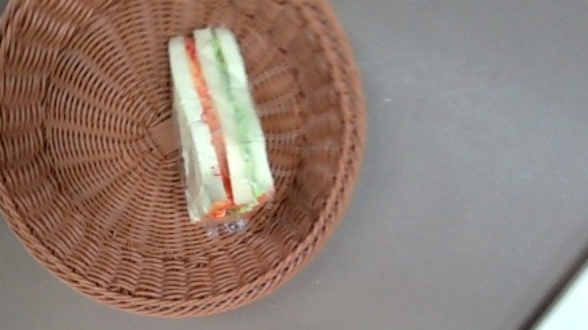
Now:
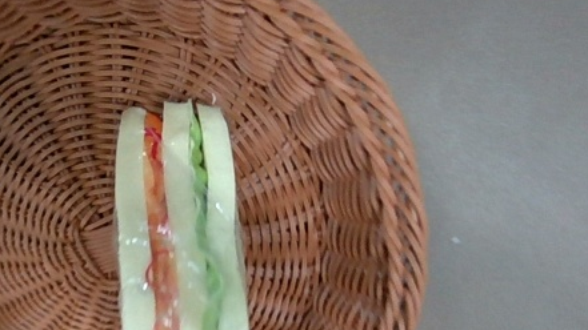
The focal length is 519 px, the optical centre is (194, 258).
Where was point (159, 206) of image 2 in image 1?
[201, 83]
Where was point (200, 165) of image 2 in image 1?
[221, 60]
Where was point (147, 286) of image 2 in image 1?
[203, 122]
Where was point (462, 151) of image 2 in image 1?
[379, 40]
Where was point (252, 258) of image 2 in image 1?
hidden
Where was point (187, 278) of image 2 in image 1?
[225, 116]
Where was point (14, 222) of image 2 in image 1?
[101, 131]
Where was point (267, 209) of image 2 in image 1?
[264, 93]
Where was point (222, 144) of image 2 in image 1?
[232, 47]
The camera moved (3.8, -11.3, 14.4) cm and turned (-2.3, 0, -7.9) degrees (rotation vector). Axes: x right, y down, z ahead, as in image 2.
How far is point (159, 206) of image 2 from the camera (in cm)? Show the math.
Same point in image 1: (201, 83)
Lens distortion: small
With the camera's turn undone = (201, 83) rotated by (2.3, 0, 7.9) degrees = (227, 62)
Shift in y = 62 − 206 = -144 px
Pixels from centre = 62 − 258 = -196 px
Depth = (focal length × move down − pixels from centre × move ahead) ÷ shift = (519 × (-11.3) − (-196) × 14.4) ÷ (-144) = (-5864.7 − (-2822.4)) ÷ (-144) = -3042.3 ÷ (-144) = 21.1 cm
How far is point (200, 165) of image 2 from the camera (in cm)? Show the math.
Same point in image 1: (221, 60)
Lens distortion: small
With the camera's turn undone = (221, 60) rotated by (2.3, 0, 7.9) degrees = (250, 42)
Shift in y = 42 − 165 = -123 px
Pixels from centre = 42 − 258 = -216 px
Depth = (focal length × move down − pixels from centre × move ahead) ÷ shift = (519 × (-11.3) − (-216) × 14.4) ÷ (-123) = (-5864.7 − (-3110.4)) ÷ (-123) = -2754.3 ÷ (-123) = 22.4 cm
